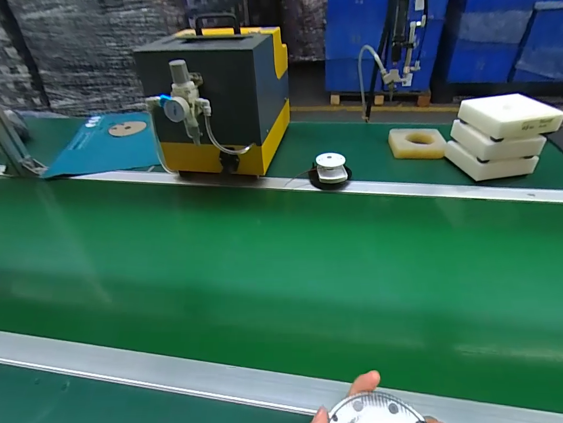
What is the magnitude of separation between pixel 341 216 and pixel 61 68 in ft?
7.495

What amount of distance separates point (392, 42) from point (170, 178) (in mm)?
618

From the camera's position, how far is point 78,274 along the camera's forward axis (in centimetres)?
103.1

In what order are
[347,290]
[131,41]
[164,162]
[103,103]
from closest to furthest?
[164,162] → [347,290] → [131,41] → [103,103]

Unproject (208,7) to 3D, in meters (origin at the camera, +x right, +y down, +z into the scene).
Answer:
(-0.449, -1.256, 1.981)

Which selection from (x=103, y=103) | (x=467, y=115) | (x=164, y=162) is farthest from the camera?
(x=103, y=103)

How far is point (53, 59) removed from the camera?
219.7cm

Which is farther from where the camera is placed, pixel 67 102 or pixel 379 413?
pixel 67 102

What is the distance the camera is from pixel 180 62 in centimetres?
58.6

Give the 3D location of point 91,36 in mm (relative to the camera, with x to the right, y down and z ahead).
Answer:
(-1217, -1117, 2051)

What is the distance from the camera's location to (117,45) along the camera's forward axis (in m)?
2.027

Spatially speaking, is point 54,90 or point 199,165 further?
point 54,90

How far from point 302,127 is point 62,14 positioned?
6.417 feet

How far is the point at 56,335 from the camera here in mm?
1008

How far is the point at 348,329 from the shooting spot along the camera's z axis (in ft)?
3.312

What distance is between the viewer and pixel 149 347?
117.4 centimetres

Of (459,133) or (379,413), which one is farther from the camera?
(459,133)

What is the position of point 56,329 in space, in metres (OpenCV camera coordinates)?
(-0.707, 0.371, 1.014)

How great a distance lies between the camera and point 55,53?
6.980 feet

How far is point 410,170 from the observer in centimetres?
94.1

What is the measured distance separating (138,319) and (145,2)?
175.3cm

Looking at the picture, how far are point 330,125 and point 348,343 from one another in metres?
0.699

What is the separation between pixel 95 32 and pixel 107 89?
34.5 centimetres
